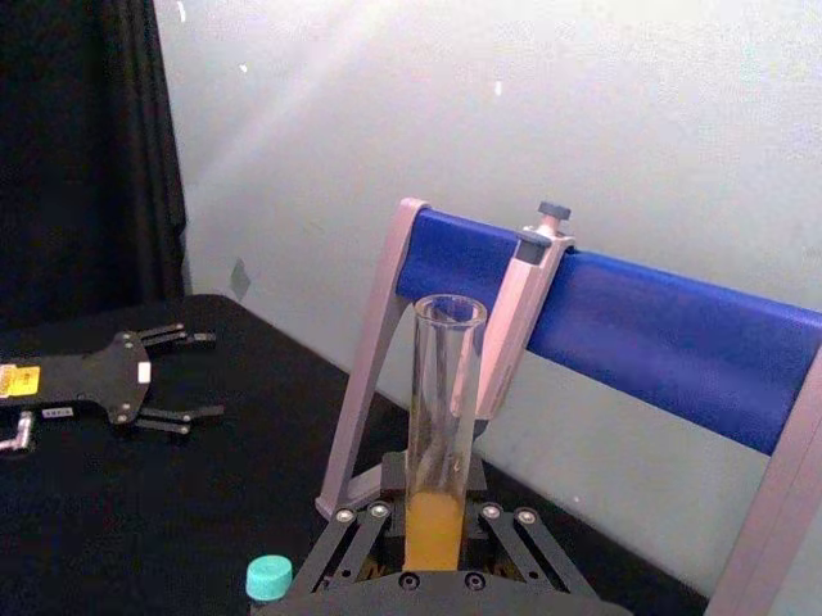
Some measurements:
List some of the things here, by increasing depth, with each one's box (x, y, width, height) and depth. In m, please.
- teal bottle cap: [245, 556, 48, 46], 0.239 m
- black curtain: [0, 0, 185, 329], 0.882 m

